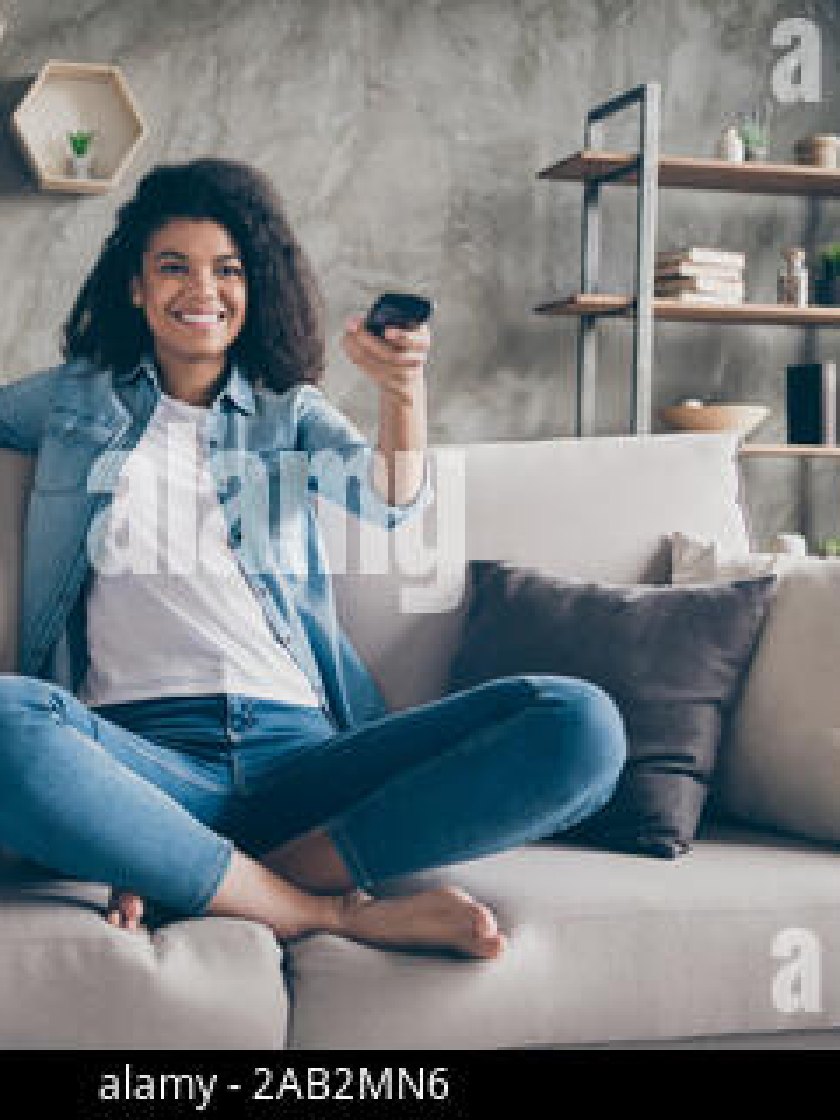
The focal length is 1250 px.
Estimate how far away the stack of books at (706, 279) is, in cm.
342.4
